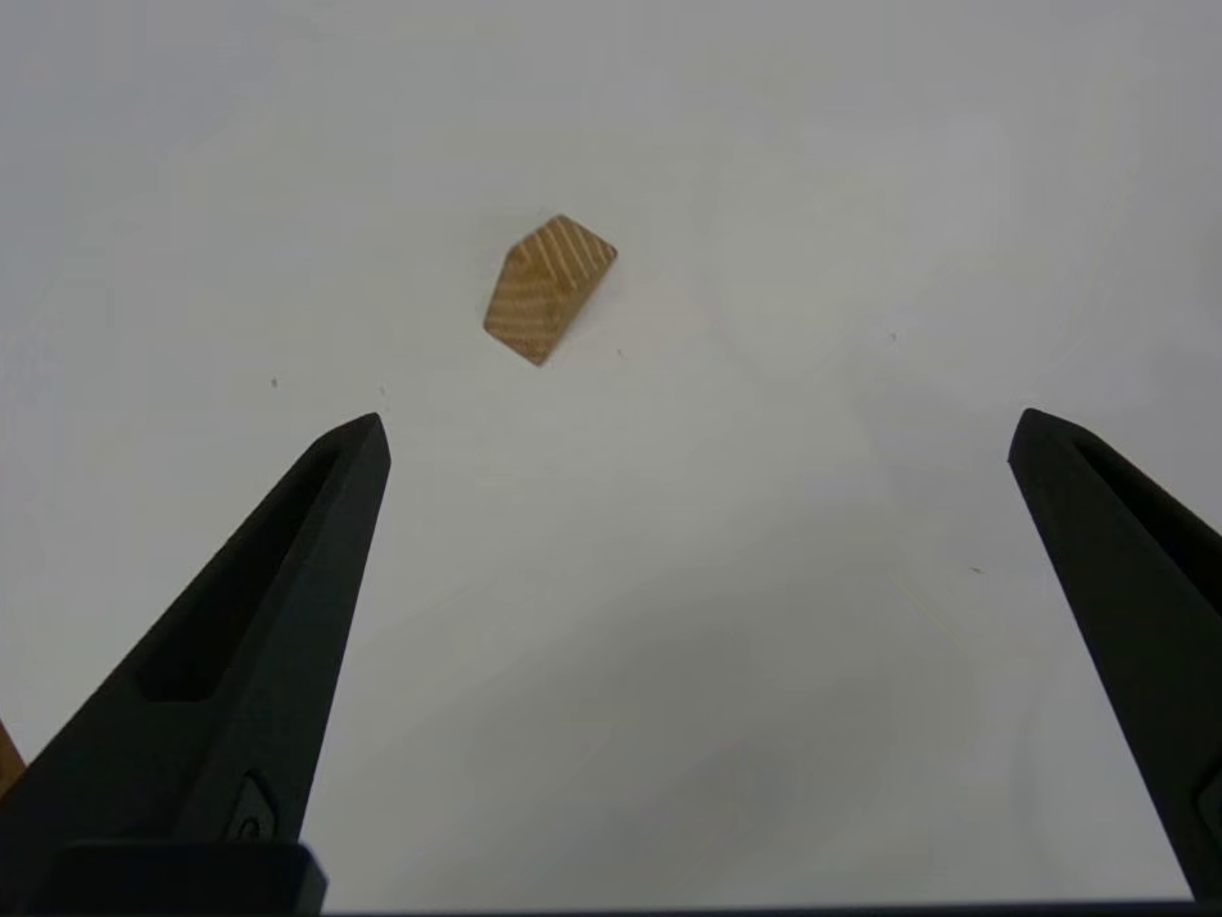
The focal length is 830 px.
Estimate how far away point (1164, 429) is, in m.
0.282
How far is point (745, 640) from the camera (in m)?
0.279
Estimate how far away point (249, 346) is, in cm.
28.2
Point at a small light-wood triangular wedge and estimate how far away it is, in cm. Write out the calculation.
Position in the image: (547, 289)
Opposite edges: (503, 342), (583, 226)
Apparent span = sqrt((583 - 503)**2 + (342 - 226)**2) = 141 px
Actual span ~ 4.8 cm
Distance from the camera = focal length * actual span / apparent span = 830 * 4.8 / 141 = 28.3 cm
